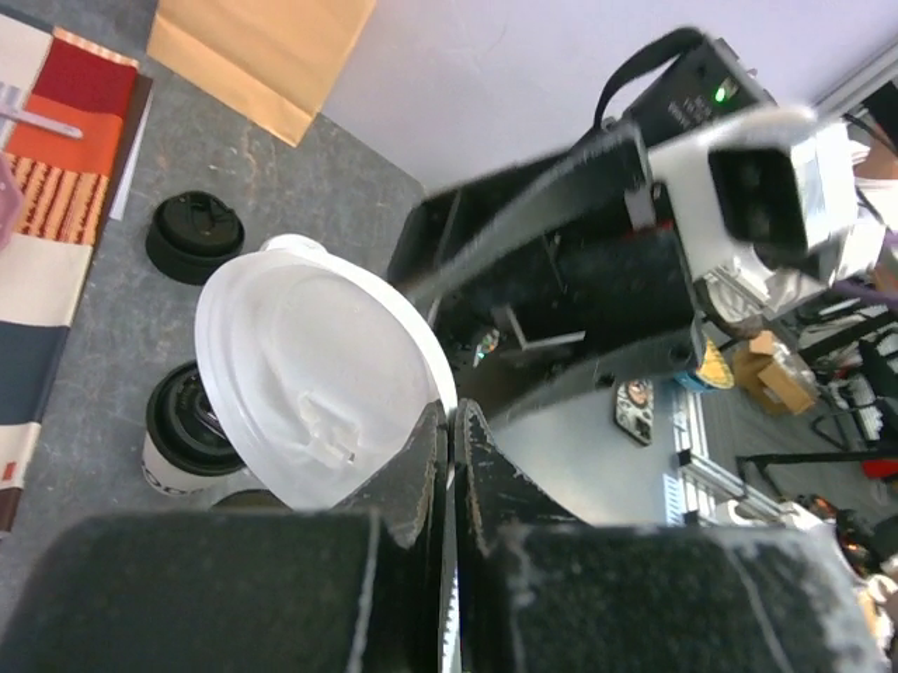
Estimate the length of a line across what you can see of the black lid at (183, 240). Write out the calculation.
Actual size ~ 9.4 cm
Endpoints: (154, 265), (226, 206)
Apparent size = sqrt((226 - 154)**2 + (265 - 206)**2) = 93 px
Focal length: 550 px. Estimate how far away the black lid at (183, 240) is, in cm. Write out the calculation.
Distance from the camera = focal length * actual size / apparent size = 550 * 9.4 / 93 = 55.6 cm
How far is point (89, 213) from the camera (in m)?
0.538
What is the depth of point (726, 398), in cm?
273.3
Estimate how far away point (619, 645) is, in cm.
2.9
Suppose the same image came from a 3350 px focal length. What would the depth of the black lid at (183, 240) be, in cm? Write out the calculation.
Distance from the camera = focal length * actual size / apparent size = 3350 * 9.4 / 93 = 338.6 cm
